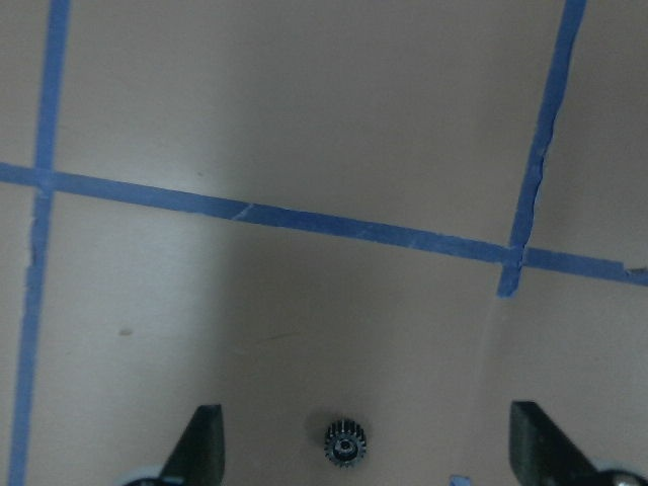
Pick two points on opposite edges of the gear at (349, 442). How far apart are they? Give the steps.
Physical span ≈ 2.1 cm
Edge pixels: (325, 442), (366, 442)
Span in pixels = 366 - 325 = 41 px
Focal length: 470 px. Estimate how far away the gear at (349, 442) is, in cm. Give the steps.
Depth = focal length * physical span / span in pixels = 470 * 2.1 / 41 = 24.1 cm
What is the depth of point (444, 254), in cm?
22.9
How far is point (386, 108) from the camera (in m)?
0.221
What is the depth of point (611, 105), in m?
0.219
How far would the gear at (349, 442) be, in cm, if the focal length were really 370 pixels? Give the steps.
Depth = focal length * physical span / span in pixels = 370 * 2.1 / 41 = 19.0 cm
